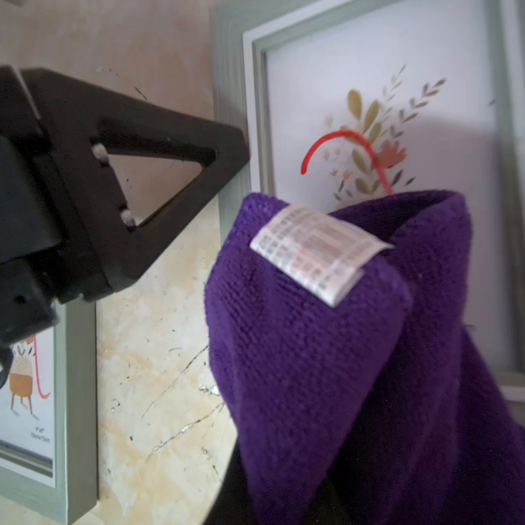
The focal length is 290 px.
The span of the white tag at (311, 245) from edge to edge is 0.027 meters.
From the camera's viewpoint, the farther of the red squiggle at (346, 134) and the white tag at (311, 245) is the red squiggle.
